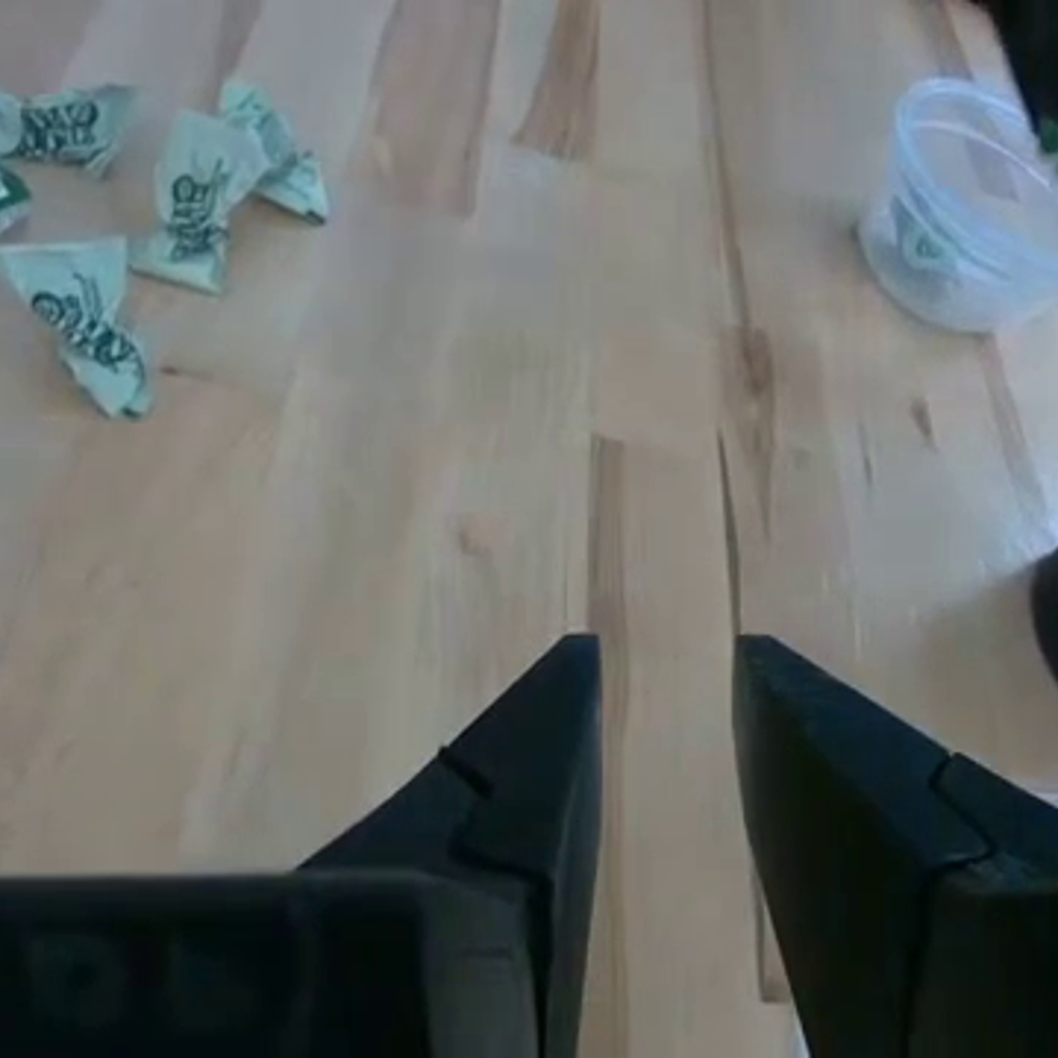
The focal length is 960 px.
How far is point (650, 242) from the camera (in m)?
0.351
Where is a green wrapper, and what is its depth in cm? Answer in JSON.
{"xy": [292, 186], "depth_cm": 29.3}
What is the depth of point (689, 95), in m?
0.413
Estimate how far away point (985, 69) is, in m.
0.538
